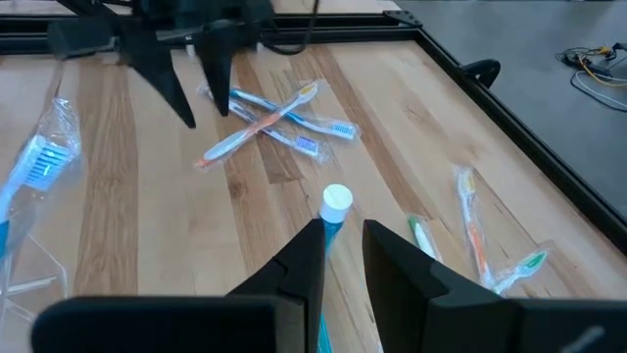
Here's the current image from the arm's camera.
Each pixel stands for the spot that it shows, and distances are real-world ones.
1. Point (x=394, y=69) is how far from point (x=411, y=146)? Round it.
19 cm
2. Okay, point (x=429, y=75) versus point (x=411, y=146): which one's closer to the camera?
Point (x=411, y=146)
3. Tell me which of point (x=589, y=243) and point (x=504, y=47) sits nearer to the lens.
Point (x=589, y=243)
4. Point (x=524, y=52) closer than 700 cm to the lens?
Yes
